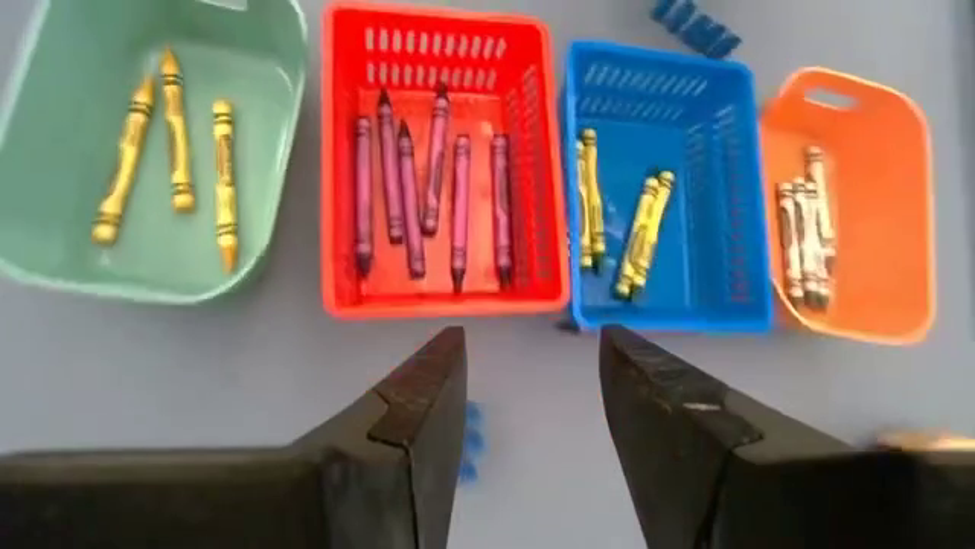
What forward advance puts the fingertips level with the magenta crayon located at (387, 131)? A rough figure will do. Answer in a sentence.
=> I'd say 0.19 metres.
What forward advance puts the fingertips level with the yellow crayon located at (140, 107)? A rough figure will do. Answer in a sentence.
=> I'd say 0.17 metres.
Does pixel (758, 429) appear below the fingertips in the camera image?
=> Yes.
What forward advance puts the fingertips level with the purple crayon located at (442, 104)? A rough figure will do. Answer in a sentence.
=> I'd say 0.21 metres.
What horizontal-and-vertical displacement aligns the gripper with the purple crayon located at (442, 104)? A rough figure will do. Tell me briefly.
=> Just 0.04 metres to the left and 0.05 metres up.
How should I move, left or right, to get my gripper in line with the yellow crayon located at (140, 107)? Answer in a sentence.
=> For the yellow crayon located at (140, 107), it's left.
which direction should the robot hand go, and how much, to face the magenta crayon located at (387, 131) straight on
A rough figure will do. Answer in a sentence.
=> Move the gripper 0.07 metres to the left and 0.03 metres up.
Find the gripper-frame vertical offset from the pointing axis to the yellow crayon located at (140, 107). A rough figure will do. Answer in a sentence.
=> Nudge it 0.05 metres up.
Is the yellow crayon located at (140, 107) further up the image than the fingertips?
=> Yes.
